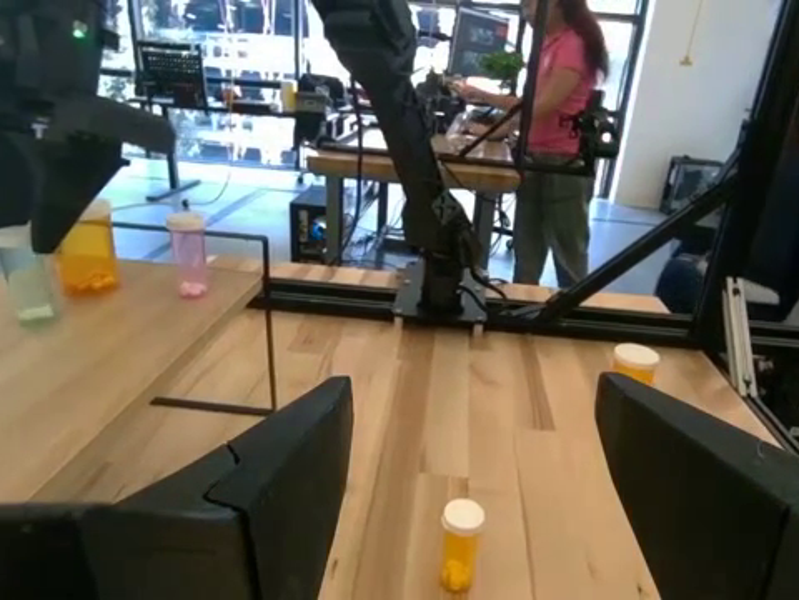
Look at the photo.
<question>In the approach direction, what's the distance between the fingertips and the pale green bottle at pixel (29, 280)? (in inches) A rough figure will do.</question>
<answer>About 9 in along the axis.</answer>
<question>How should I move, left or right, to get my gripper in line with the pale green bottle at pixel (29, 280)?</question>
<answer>Looks like left.</answer>
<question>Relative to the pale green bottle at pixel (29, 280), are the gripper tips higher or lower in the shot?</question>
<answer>In the shot, the gripper tips appear lower than the pale green bottle at pixel (29, 280).</answer>
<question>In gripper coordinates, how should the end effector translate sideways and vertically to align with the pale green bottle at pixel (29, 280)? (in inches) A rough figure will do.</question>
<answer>Shift 11 in left and 2 in down.</answer>
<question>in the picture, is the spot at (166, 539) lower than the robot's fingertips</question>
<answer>Yes.</answer>
